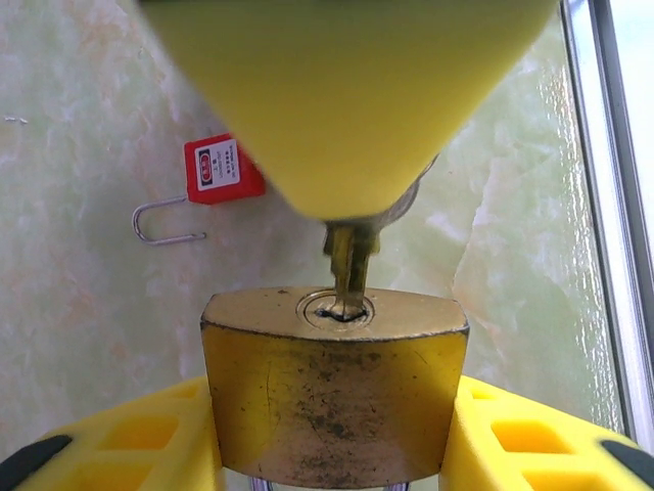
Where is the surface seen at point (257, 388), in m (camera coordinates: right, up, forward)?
(-0.012, -0.025, 0.070)

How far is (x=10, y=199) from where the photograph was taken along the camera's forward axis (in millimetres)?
329

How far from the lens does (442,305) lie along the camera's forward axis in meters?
0.078

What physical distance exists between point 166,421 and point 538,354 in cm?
20.0

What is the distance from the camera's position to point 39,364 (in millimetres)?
315

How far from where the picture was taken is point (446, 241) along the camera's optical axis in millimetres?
226

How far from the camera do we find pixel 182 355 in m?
0.276

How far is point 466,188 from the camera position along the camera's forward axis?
0.224 metres

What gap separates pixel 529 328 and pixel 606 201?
0.076 meters

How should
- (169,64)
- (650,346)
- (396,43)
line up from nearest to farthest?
(396,43) → (650,346) → (169,64)

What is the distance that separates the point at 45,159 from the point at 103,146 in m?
0.060

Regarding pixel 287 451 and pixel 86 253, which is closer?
pixel 287 451

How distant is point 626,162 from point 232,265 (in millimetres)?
230

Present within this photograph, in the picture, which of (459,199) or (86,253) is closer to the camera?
(459,199)

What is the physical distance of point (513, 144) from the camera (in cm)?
21.7

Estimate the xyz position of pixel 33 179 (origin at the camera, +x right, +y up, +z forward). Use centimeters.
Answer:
(-23.8, 5.3, 32.2)

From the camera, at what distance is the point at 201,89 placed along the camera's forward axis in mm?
35

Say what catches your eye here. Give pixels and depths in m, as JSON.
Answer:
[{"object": "key", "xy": [347, 261], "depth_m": 0.072}, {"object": "red padlock", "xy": [220, 169], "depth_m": 0.247}, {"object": "brass padlock", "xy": [332, 400], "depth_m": 0.068}, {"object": "bench", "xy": [82, 307], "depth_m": 0.304}]
